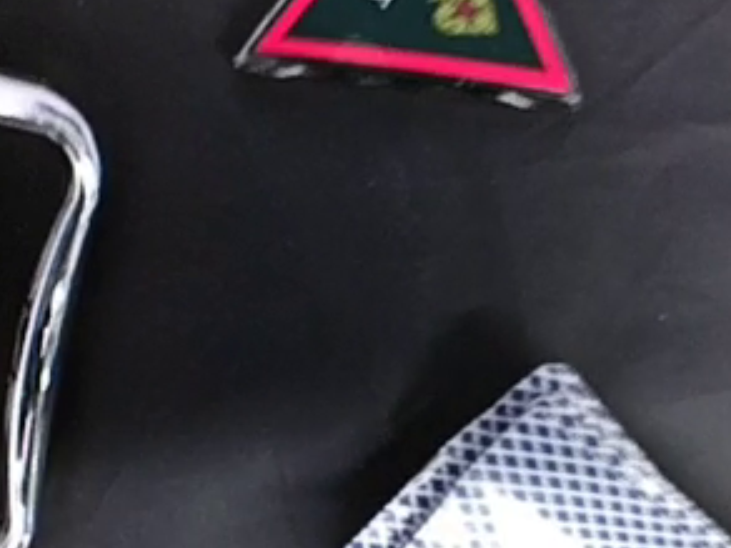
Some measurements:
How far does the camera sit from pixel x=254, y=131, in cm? It's roughly 16.8 cm from the lens.
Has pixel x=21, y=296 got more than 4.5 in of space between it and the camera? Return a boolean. true
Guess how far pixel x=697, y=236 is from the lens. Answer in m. Its depth is about 0.172 m.
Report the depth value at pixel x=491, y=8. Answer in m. Roughly 0.159 m from the viewpoint.
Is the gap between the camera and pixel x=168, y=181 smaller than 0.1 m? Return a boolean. false
